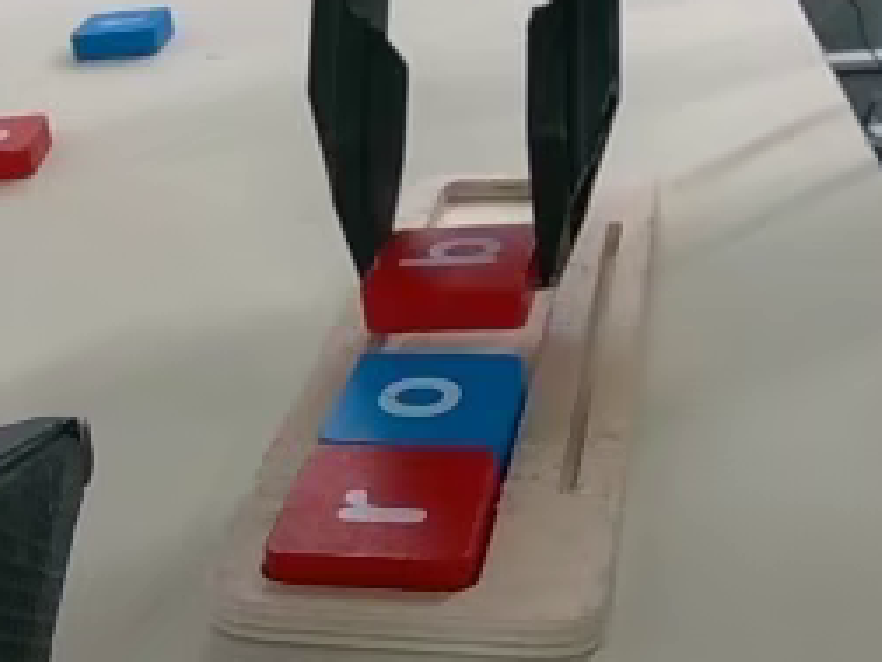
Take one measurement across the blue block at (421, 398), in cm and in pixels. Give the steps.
Actual size ≈ 3.0 cm
Opposite edges: (346, 388), (519, 413)
Size in pixels = √((519 − 346)² + (413 − 388)²) = 175 px
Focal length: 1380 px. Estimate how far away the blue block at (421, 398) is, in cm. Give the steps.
Depth = focal length × actual size ÷ size in pixels = 1380 × 3.0 ÷ 175 = 23.7 cm
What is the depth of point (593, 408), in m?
0.228
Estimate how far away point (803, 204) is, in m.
0.305
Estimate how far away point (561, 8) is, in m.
0.242
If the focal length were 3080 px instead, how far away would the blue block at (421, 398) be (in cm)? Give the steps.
Depth = focal length × actual size ÷ size in pixels = 3080 × 3.0 ÷ 175 = 52.8 cm
